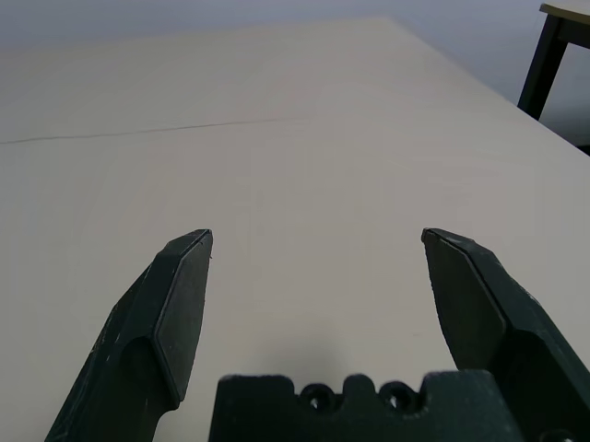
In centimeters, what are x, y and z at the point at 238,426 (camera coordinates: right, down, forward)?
(-0.8, 3.2, 5.6)

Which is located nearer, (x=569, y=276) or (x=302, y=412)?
(x=302, y=412)

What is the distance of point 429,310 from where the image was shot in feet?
0.72

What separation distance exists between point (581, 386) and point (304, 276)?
0.625ft

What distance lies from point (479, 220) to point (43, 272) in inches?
13.35

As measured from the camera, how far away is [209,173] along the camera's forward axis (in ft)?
1.23

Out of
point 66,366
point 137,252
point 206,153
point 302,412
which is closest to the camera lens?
point 302,412

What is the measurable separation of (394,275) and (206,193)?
0.19 meters

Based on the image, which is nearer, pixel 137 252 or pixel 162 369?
pixel 162 369

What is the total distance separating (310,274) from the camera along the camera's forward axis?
25.2 centimetres

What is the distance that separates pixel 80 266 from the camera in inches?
10.76

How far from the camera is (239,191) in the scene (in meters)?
0.34

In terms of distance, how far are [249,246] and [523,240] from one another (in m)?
0.20

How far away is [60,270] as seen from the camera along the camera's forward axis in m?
0.27

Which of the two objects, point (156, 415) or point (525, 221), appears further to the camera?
point (525, 221)

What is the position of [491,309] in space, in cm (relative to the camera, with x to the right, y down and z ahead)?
(4.6, 2.0, 8.2)

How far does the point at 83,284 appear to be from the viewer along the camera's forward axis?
10.17 inches

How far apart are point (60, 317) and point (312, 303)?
0.16m

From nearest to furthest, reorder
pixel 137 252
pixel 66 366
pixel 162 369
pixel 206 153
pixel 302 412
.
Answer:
pixel 302 412 < pixel 162 369 < pixel 66 366 < pixel 137 252 < pixel 206 153

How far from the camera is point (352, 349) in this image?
0.20 meters

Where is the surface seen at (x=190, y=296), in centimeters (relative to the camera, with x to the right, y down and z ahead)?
(-2.8, 2.1, 10.2)

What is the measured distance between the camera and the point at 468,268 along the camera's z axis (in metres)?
0.09

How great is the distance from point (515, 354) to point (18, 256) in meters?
0.34
